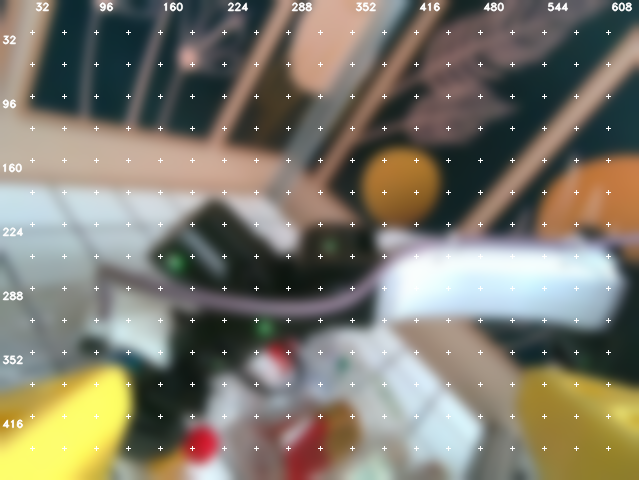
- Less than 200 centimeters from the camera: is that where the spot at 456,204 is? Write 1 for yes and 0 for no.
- 1
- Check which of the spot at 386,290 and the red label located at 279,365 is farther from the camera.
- Of the spot at 386,290 and the red label located at 279,365, the camera is farther from the red label located at 279,365.
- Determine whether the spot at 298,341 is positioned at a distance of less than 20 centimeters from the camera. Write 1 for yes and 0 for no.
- 0
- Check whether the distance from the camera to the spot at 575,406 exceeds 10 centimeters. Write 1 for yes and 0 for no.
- 0
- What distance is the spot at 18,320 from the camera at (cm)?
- Relative to the camera, the spot at 18,320 sits at a depth of 40.4 centimeters.
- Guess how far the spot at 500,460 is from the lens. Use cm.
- The spot at 500,460 appears at a camera distance of 68.4 centimeters.
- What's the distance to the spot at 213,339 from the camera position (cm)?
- From the viewpoint of this photo, the spot at 213,339 is 30.9 centimeters away.
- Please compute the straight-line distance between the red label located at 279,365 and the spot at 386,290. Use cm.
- The 3D distance between the red label located at 279,365 and the spot at 386,290 comes to 25.0 centimeters.
